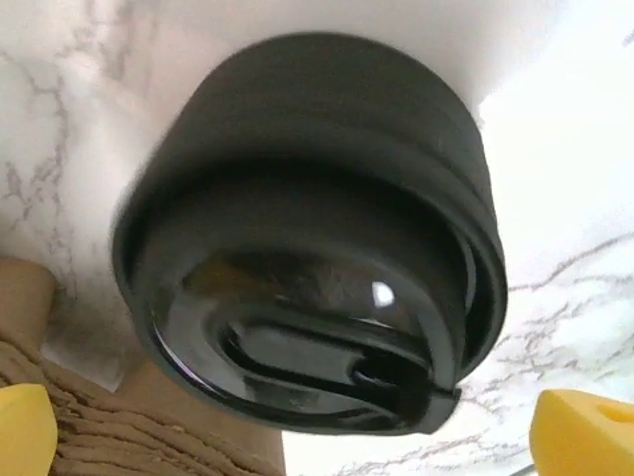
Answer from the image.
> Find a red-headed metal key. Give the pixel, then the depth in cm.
No red-headed metal key in this image
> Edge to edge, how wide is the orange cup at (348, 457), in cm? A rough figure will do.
Not in the image
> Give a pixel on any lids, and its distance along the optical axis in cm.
(310, 247), 9 cm
